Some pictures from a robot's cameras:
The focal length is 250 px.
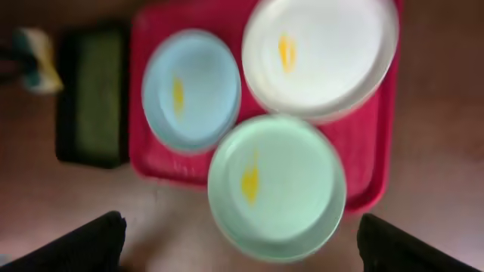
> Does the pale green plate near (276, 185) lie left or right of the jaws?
right
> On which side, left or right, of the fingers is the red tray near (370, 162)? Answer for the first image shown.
right
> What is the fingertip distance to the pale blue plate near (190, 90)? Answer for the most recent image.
approximately 0.35 m
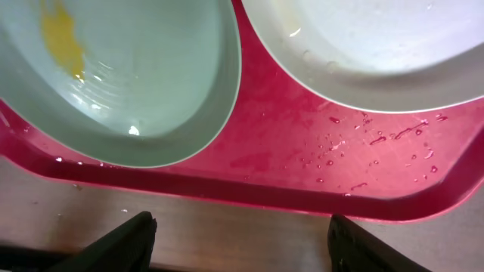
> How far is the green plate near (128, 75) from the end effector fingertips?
approximately 0.14 m
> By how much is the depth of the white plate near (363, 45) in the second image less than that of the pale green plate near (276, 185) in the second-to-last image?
0.19 m
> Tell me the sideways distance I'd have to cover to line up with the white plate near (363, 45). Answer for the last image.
0.07 m right
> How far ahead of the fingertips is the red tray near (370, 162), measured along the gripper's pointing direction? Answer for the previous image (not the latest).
approximately 0.19 m
